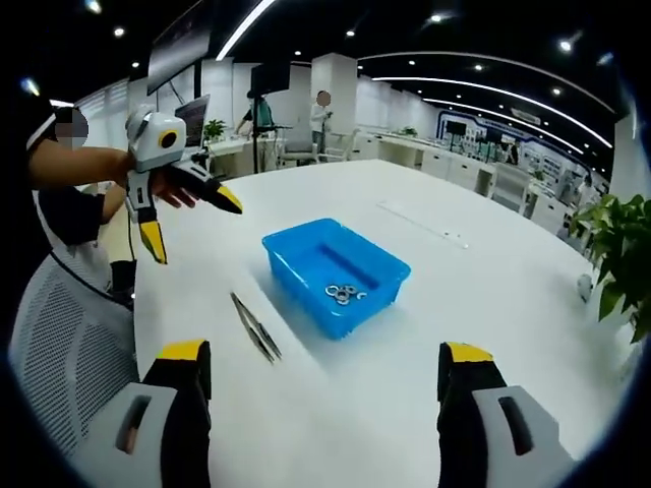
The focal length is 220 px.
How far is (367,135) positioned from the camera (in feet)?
10.151

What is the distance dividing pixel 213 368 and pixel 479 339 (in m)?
0.317

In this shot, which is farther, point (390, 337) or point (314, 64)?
point (314, 64)

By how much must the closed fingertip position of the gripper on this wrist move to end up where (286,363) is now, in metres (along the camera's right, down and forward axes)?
(-0.046, 0.055, 0.068)

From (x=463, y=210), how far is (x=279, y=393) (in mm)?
689

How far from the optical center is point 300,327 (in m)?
0.234

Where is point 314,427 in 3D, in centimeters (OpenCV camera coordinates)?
(-1.1, 15.5, 13.8)

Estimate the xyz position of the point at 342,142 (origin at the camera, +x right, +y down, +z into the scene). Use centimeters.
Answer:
(22.5, -165.2, 307.6)

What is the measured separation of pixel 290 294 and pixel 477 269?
335 millimetres

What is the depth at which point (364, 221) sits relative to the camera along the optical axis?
47.1cm

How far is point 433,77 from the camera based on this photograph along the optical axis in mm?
3315

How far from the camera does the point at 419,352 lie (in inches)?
8.08

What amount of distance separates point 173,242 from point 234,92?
14.297ft

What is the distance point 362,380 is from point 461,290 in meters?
0.217

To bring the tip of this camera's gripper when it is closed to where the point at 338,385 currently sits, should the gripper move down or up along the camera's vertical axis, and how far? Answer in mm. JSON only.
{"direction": "down", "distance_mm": 69}

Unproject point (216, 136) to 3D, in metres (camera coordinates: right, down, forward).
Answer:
(-1.645, -1.649, 2.554)

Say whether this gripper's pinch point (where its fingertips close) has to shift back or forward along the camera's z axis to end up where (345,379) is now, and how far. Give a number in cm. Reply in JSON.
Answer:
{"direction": "forward", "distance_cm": 5.6}

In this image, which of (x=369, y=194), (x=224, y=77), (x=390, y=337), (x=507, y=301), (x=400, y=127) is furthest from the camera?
(x=400, y=127)

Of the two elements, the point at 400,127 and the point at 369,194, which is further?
the point at 400,127

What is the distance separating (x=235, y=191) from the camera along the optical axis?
0.624m

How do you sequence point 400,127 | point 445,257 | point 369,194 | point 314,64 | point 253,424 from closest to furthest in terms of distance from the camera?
point 253,424 → point 445,257 → point 369,194 → point 314,64 → point 400,127

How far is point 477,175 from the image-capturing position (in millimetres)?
1875

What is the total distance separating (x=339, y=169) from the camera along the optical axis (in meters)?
0.896

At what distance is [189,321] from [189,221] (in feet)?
1.061

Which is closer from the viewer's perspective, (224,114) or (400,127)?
(224,114)

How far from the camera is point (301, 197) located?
574 millimetres

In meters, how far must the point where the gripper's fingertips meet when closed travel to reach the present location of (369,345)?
0.109
